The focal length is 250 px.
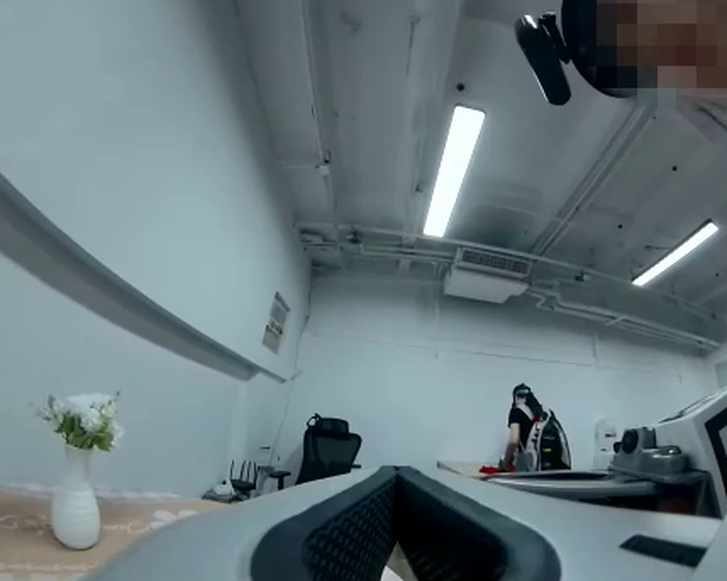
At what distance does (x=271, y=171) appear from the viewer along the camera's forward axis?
7.083ft

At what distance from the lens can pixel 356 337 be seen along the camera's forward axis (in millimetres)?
3167

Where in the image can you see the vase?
(75, 498)

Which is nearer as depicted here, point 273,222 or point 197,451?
point 197,451

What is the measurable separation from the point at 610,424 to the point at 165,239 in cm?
491.8

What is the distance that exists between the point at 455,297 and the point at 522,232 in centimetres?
123.5

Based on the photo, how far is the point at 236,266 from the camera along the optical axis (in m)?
1.785

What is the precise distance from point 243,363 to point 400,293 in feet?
7.061

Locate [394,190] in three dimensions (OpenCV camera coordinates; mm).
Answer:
(298, -1037, 2608)

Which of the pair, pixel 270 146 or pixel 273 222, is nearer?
pixel 270 146

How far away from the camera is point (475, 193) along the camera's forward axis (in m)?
2.567

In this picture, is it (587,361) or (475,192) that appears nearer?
(475,192)

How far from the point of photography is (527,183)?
2.286 metres

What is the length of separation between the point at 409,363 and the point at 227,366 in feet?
6.592

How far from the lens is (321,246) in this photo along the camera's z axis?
313.3cm

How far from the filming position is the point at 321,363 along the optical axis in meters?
3.007

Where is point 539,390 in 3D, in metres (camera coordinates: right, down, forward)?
(2.343, 1.261, 2.737)

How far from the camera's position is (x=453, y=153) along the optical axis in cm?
164.7
